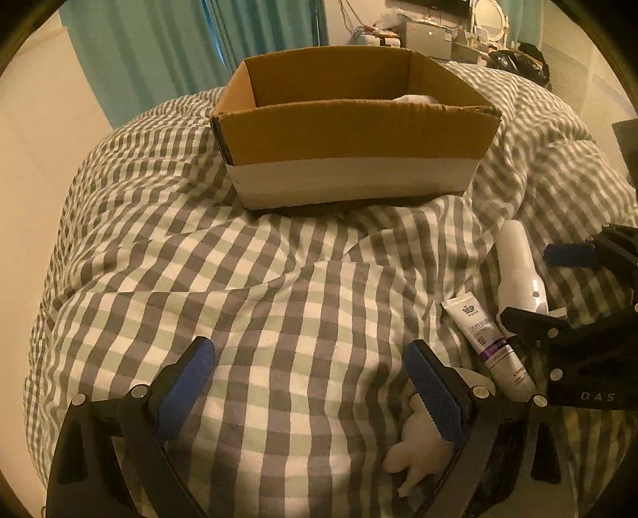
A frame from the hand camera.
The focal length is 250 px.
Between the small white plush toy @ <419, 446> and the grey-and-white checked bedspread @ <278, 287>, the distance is 11.3cm.
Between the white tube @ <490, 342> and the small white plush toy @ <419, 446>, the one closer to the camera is the small white plush toy.
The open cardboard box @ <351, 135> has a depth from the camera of 13.8cm.
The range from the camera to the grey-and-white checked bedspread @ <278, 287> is 13.6cm.
